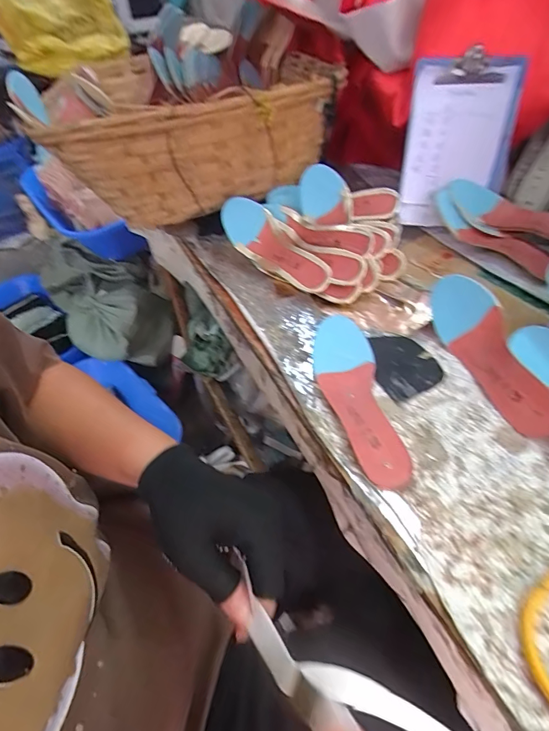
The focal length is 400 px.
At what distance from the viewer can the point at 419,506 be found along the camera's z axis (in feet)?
1.184

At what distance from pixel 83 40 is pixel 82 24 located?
6.8 cm

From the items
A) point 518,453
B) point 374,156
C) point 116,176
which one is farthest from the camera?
point 374,156

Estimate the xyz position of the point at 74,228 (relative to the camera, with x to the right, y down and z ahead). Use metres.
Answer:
(-0.595, -0.410, 1.194)

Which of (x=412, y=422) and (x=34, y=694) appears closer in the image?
(x=34, y=694)

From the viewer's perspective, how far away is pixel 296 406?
449 millimetres

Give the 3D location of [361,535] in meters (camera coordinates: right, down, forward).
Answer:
(0.092, 0.180, 0.425)

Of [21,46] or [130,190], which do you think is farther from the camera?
[21,46]

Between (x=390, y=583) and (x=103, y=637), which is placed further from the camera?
(x=390, y=583)

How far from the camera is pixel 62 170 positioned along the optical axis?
1.229 meters

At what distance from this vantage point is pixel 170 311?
1330 millimetres

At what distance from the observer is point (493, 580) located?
0.317 metres

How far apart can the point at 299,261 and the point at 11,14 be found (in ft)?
7.439

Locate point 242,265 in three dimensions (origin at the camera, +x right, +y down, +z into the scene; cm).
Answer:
(-5.2, -16.2, 64.8)

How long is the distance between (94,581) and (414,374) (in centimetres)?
37.2

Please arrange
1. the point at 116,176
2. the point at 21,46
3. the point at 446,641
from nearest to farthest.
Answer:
the point at 446,641
the point at 116,176
the point at 21,46

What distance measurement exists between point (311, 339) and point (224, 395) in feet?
2.466

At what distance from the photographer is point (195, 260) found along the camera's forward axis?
665mm

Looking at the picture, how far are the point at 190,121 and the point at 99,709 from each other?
609mm

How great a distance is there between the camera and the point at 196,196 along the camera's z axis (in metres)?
0.633

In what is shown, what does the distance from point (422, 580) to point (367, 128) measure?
82.5 centimetres

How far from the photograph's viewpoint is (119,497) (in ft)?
1.335

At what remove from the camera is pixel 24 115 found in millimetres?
613
